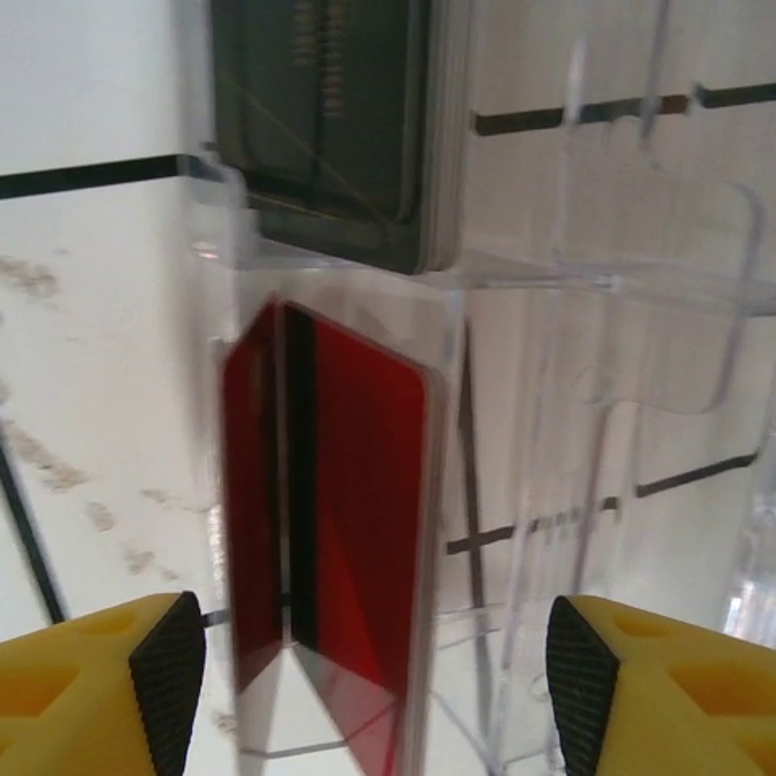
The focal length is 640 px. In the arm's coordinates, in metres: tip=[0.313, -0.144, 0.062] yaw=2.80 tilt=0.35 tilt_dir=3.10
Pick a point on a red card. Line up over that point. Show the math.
Red card: at (338, 518)
Going straight down, the gripper lands at: (320, 518)
Error right in the image ≈ 0.003 m
Error up in the image ≈ 0.000 m
Image right, in the arm's axes = (cos(yaw), sin(yaw)) = (cos(2.80), sin(2.80)) = (-0.942, 0.335)
Image up, in the arm's axes = (-sin(yaw), cos(yaw)) = (-0.335, -0.942)
Move = error right · image right + error up · image up = 0.003 · (-0.942, 0.335) + 0.000 · (-0.335, -0.942) = (-0.003, 0.001) m
New position = tip + move = (0.313, -0.144) + (-0.003, 0.001) = (0.310, -0.143) m
Distance to move = √((-0.003)² + 0.001²) = 0.003 m
Lined up already (within 0.02 m)? 0.003 < 0.02, so yes
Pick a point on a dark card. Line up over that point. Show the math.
Dark card: at (328, 113)
Going straight down, the gripper lands at: (320, 518)
Error right in the image ≈ 0.000 m
Error up in the image ≈ 0.070 m
Image right, in the arm's axes = (cos(yaw), sin(yaw)) = (cos(2.80), sin(2.80)) = (-0.942, 0.335)
Image up, in the arm's axes = (-sin(yaw), cos(yaw)) = (-0.335, -0.942)
Move = error right · image right + error up · image up = 0.000 · (-0.942, 0.335) + 0.070 · (-0.335, -0.942) = (-0.023, -0.066) m
New position = tip + move = (0.313, -0.144) + (-0.023, -0.066) = (0.290, -0.210) m
Distance to move = √((-0.023)² + (-0.066)²) = 0.070 m
Lined up already (within 0.02 m)? 0.070 ≥ 0.02, so no
